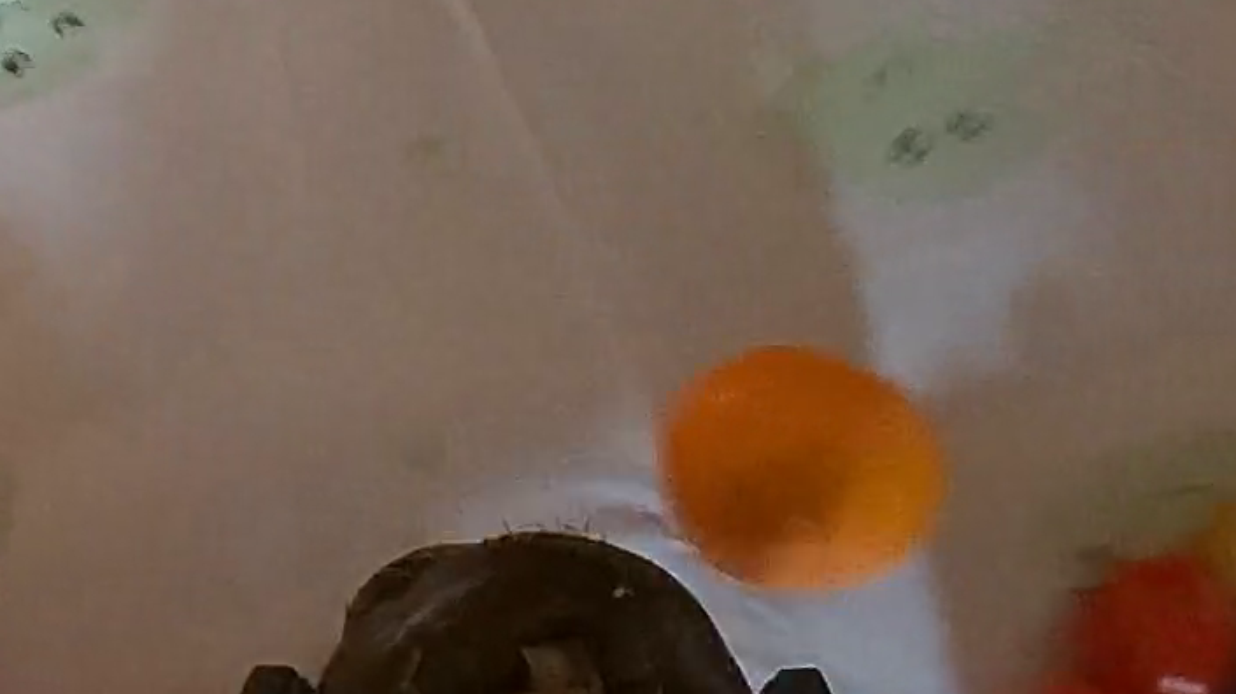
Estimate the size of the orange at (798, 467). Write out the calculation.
Real span ≈ 3.9 cm
Edge pixels: (661, 467), (944, 467)
Span in pixels = 944 - 661 = 283 px
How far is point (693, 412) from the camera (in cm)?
14.2
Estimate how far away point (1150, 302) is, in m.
0.176
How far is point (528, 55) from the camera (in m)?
0.202
